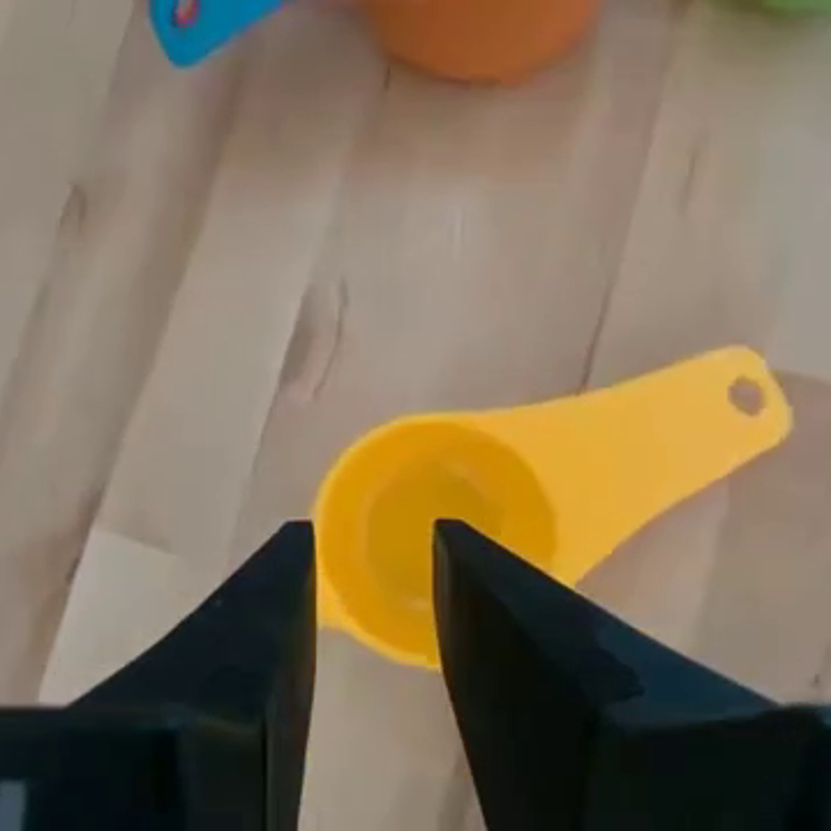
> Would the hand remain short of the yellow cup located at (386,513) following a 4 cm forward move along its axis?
yes
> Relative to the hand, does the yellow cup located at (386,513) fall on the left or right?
right
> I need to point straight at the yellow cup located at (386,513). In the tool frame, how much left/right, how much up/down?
right: 1.1 cm; down: 4.0 cm
